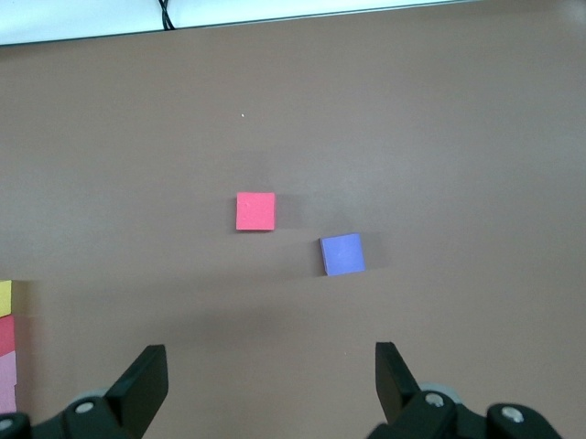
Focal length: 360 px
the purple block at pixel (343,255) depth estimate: 0.558 metres
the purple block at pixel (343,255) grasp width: 0.060 metres
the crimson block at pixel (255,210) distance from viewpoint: 0.560 metres
